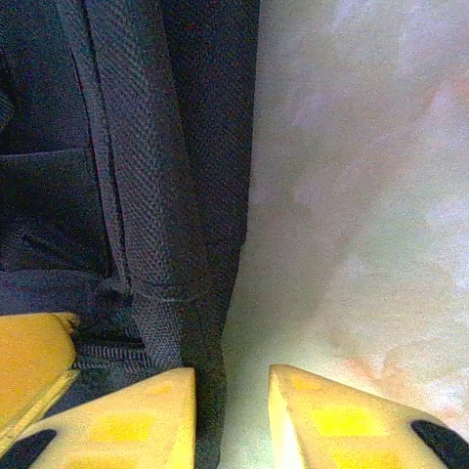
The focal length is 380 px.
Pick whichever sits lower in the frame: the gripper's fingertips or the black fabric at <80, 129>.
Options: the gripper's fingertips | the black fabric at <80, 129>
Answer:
the gripper's fingertips
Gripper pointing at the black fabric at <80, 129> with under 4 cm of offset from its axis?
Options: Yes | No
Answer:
No
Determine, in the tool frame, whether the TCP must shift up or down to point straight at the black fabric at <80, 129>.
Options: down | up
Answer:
up
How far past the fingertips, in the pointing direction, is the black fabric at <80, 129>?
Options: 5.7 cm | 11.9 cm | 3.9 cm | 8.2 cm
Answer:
5.7 cm
